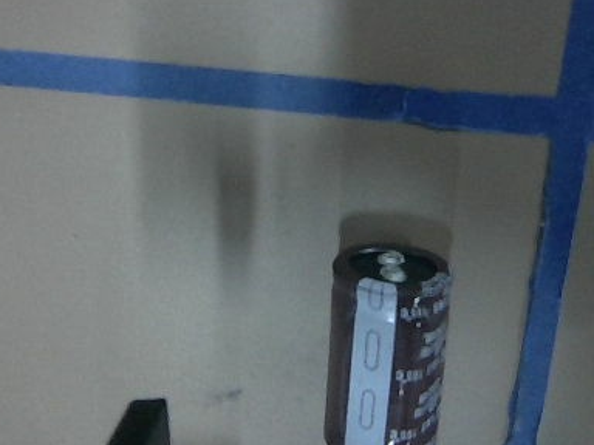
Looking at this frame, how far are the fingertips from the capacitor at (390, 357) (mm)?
13 mm

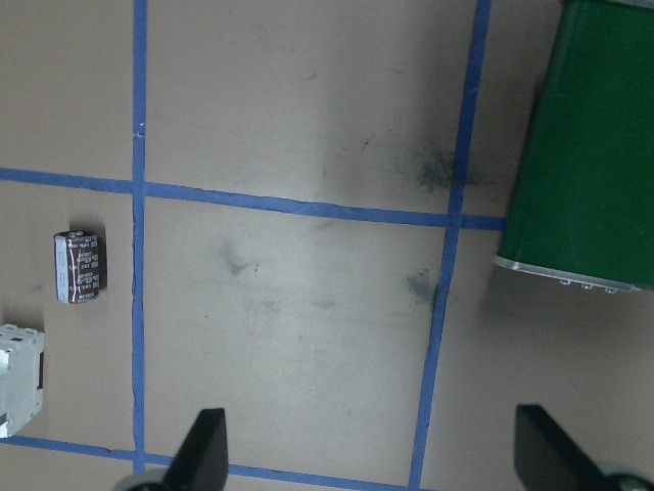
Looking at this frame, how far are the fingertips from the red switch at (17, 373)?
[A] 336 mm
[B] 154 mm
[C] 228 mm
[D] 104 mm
[A]

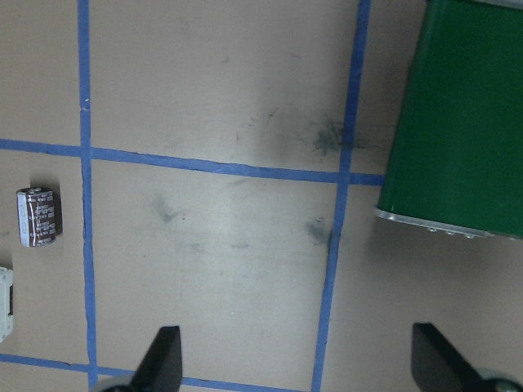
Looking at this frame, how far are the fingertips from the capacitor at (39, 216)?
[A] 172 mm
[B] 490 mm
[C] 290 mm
[C]

